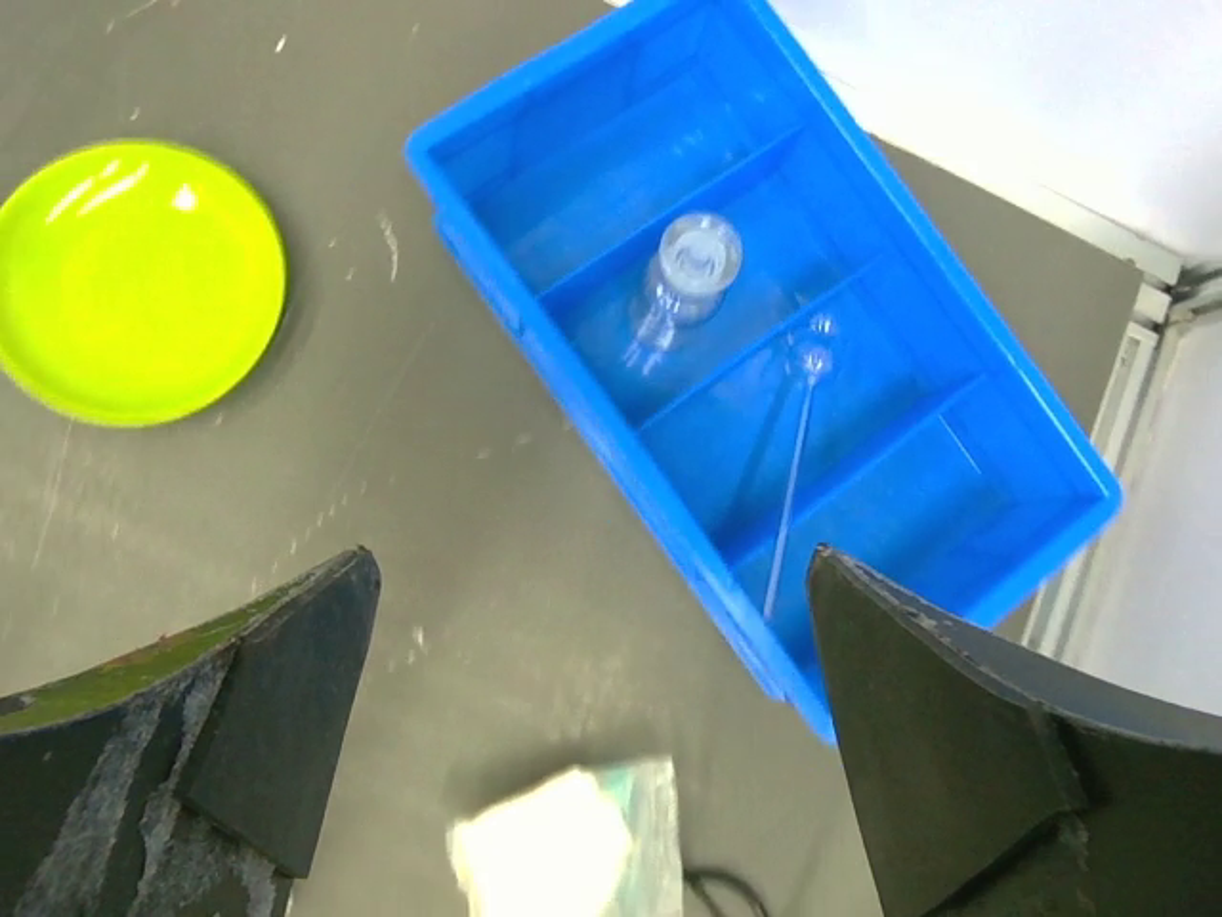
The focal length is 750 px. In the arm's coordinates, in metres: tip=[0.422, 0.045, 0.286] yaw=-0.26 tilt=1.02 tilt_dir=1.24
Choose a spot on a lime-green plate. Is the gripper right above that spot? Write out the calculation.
Lime-green plate: at (142, 256)
Spot straight below the gripper: (533, 571)
Gap right in the picture ≈ -0.215 m
Gap up in the picture ≈ 0.164 m
Picture right, in the arm's axes = (cos(yaw), sin(yaw)) = (cos(-0.26), sin(-0.26)) = (0.966, -0.257)
Picture up, in the arm's axes = (-sin(yaw), cos(yaw)) = (0.257, 0.966)
Move = gap right · picture right + gap up · picture up = -0.215 · (0.966, -0.257) + 0.164 · (0.257, 0.966) = (-0.166, 0.214) m
Target = tip + move = (0.422, 0.045) + (-0.166, 0.214) = (0.256, 0.259) m
Distance to move = √((-0.166)² + 0.214²) = 0.271 m
Lined up (within 0.02 m)? 0.271 ≥ 0.02, so no
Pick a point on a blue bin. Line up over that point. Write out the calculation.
Blue bin: at (948, 469)
Spot straight below the gripper: (533, 571)
Gap right in the picture ≈ 0.244 m
Gap up in the picture ≈ 0.063 m
Picture right, in the arm's axes = (cos(yaw), sin(yaw)) = (cos(-0.26), sin(-0.26)) = (0.966, -0.257)
Picture up, in the arm's axes = (-sin(yaw), cos(yaw)) = (0.257, 0.966)
Move = gap right · picture right + gap up · picture up = 0.244 · (0.966, -0.257) + 0.063 · (0.257, 0.966) = (0.252, -0.002) m
Target = tip + move = (0.422, 0.045) + (0.252, -0.002) = (0.674, 0.043) m
Distance to move = √(0.252² + (-0.002)²) = 0.252 m
Lined up already (within 0.02 m)? 0.252 ≥ 0.02, so no
